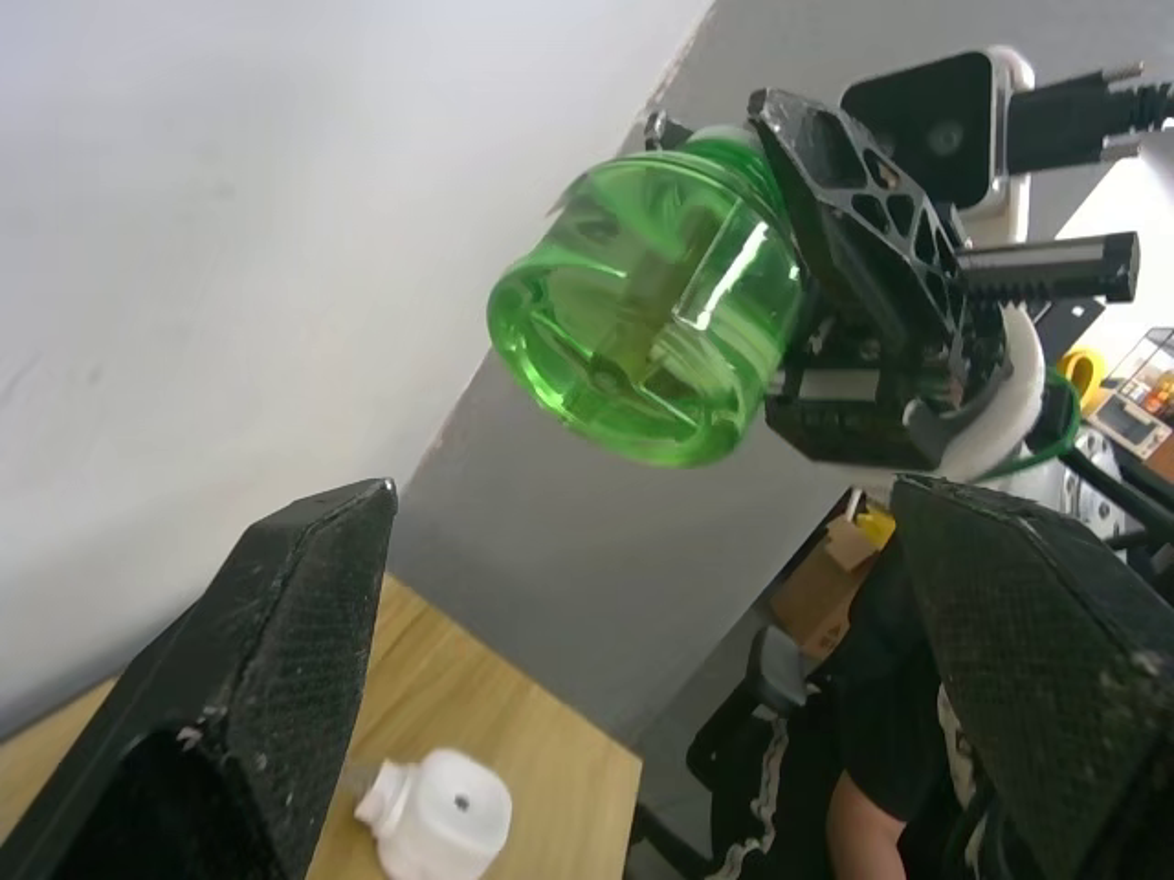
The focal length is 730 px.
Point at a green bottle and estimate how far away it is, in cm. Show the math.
Position in the image: (646, 319)
Opposite edges: (569, 426), (768, 165)
Apparent size = sqrt((768 - 569)^2 + (426 - 165)^2) = 328 px
Actual size: about 5.6 cm
Depth = focal length * actual size / apparent size = 730 * 5.6 / 328 = 12.5 cm
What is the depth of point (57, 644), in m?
0.393
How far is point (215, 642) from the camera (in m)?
0.062
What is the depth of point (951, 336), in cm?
15.0
